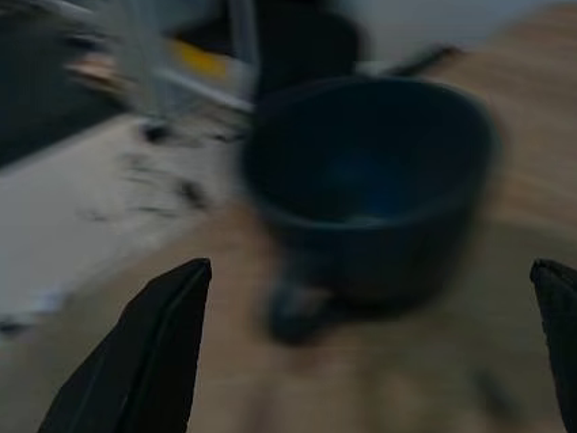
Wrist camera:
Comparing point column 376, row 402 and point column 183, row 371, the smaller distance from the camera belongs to point column 183, row 371.
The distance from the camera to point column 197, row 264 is 11.2 centimeters.
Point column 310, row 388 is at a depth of 19.0 centimeters.
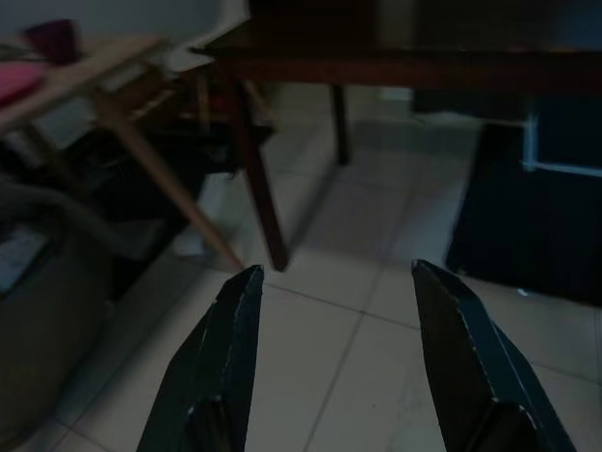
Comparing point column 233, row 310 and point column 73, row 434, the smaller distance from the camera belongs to point column 233, row 310.
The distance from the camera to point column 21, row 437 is 86.6 centimeters.
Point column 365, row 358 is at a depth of 88.0 centimeters.
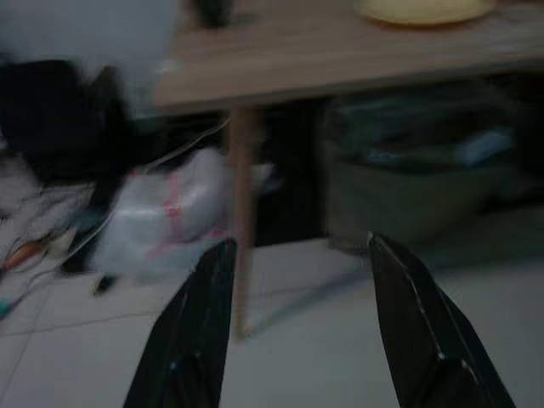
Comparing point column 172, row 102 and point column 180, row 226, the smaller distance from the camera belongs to point column 172, row 102.
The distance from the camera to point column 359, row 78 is 42.1 centimeters.
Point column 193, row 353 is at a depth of 6.7 centimeters.
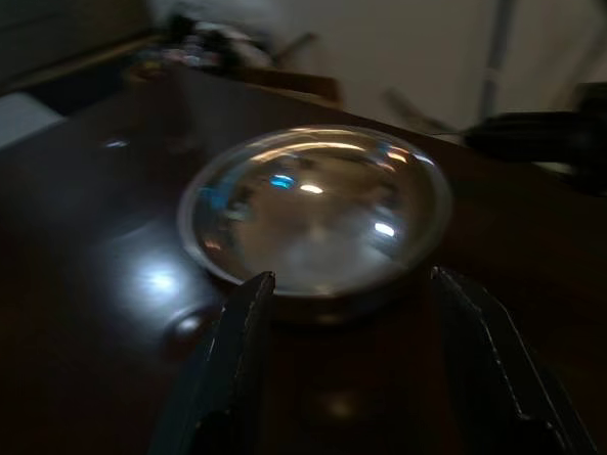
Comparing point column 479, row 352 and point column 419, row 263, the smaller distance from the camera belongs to point column 479, row 352.
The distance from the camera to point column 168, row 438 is 6.4 centimeters.
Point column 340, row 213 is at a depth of 28.6 centimeters.
